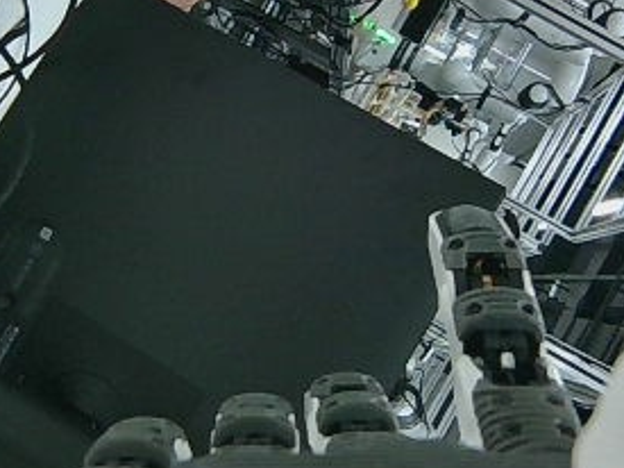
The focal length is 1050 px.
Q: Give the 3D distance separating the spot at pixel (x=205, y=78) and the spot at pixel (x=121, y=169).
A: 0.082 metres
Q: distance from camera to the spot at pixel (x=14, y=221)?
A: 0.693 metres
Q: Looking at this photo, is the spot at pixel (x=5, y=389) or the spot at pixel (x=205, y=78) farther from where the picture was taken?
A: the spot at pixel (x=205, y=78)
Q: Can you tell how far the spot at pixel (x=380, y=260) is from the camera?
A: 0.663 metres
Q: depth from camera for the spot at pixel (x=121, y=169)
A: 0.690 metres
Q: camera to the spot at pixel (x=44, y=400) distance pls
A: 0.610 metres
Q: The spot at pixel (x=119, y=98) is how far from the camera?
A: 0.698 metres
